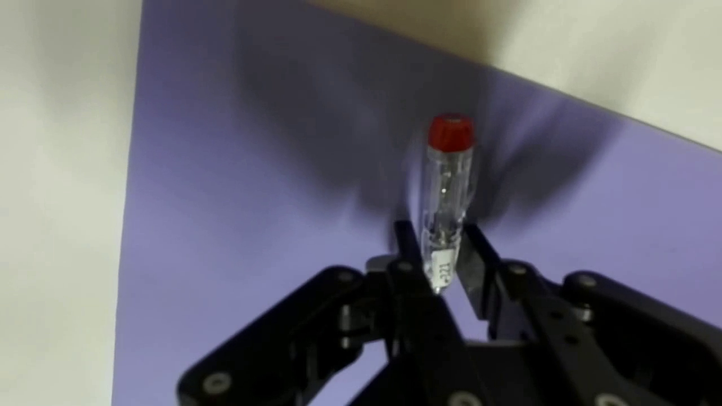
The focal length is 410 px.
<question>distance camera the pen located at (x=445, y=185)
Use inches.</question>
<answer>5.9 inches</answer>
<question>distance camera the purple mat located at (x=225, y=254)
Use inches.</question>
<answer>7.3 inches</answer>
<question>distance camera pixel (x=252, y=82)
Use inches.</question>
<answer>5.9 inches</answer>
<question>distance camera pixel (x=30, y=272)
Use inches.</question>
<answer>7.6 inches</answer>
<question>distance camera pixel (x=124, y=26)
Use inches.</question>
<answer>5.6 inches</answer>
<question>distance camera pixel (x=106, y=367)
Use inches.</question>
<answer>8.8 inches</answer>
